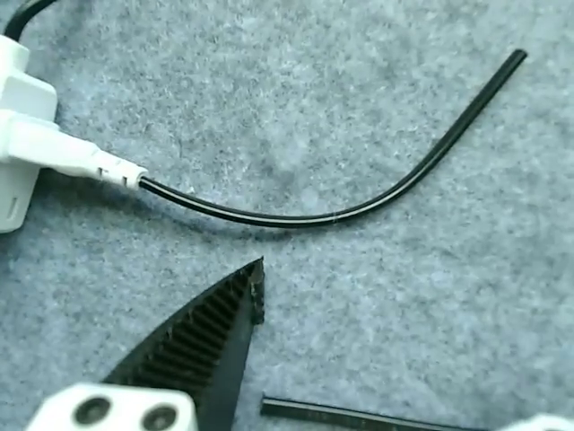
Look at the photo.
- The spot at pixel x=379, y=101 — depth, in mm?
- About 118 mm
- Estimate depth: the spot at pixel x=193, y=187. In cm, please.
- About 12.5 cm
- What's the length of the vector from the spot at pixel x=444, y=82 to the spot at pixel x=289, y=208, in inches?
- About 2.3 in
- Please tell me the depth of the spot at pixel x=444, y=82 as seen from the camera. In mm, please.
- About 117 mm
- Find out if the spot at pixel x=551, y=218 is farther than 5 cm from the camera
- Yes
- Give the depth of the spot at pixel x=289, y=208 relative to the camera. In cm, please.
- About 12.2 cm
